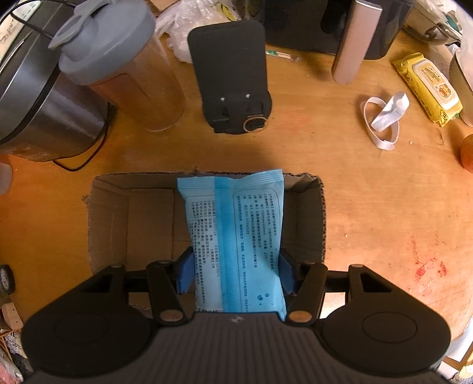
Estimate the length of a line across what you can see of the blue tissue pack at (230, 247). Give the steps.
Actual span ≈ 5.1 cm
Edge pixels: (194, 251), (279, 244)
Apparent span = √((279 − 194)² + (251 − 244)²) = 85 px
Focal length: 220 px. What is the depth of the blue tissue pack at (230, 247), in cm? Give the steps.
Depth = focal length × actual span / apparent span = 220 × 5.1 / 85 = 13.2 cm
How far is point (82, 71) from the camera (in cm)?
10.9
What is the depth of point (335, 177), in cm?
25.1
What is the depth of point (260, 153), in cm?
26.2
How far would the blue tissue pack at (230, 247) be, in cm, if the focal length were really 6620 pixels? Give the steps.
Depth = focal length × actual span / apparent span = 6620 × 5.1 / 85 = 397.2 cm
